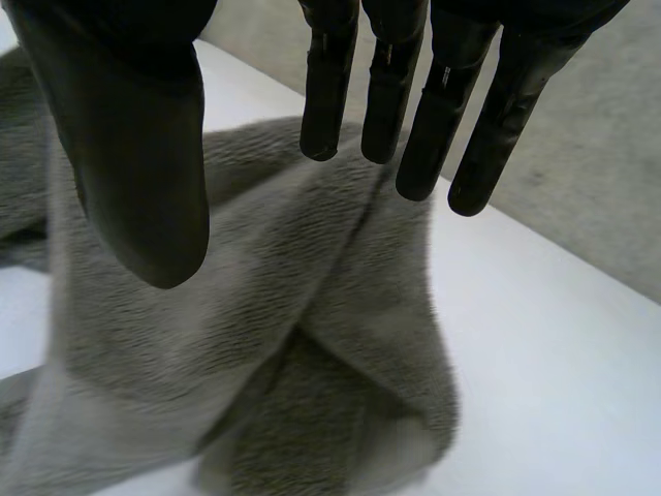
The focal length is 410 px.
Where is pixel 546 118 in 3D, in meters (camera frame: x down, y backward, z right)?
(-0.188, -0.601, 0.327)

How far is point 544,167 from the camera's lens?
62.0cm

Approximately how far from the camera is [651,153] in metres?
0.546

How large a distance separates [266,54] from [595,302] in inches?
29.03

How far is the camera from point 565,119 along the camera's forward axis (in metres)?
0.589

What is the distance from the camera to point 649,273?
1.916ft

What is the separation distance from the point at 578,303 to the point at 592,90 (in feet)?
0.991

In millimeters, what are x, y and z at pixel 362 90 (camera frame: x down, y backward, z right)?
(-283, -747, 65)

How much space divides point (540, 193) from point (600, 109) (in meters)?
0.139

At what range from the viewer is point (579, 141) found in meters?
0.586

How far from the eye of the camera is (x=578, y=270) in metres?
0.583

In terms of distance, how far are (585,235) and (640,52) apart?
253 millimetres

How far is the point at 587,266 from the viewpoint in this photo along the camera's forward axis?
611 mm

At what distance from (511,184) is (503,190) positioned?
1.6 centimetres

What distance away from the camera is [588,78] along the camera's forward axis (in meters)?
0.561

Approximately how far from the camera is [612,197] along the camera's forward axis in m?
0.583

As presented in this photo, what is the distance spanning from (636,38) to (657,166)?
170 millimetres

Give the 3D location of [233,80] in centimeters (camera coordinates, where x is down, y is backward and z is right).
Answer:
(-29.2, -71.9, -16.5)
